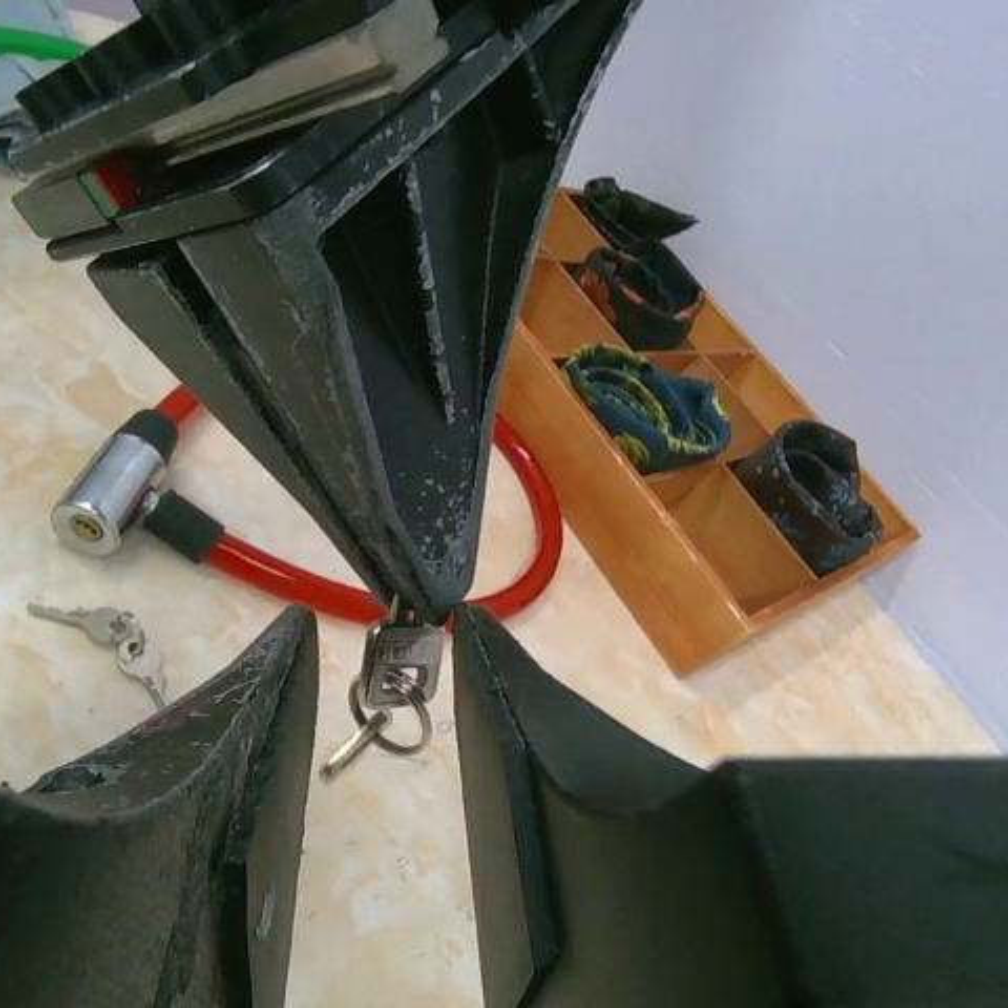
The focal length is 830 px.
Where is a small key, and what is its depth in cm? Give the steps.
Location: (139, 656)
Edge pixels: (121, 640), (165, 686)
Span in the image = √((165 − 121)² + (686 − 640)²) = 64 px
Actual span ≈ 2.1 cm
Depth = focal length × actual span ÷ span in the image = 830 × 2.1 ÷ 64 = 27.2 cm
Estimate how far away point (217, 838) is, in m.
0.066
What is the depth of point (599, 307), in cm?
50.5
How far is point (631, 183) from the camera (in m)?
0.662
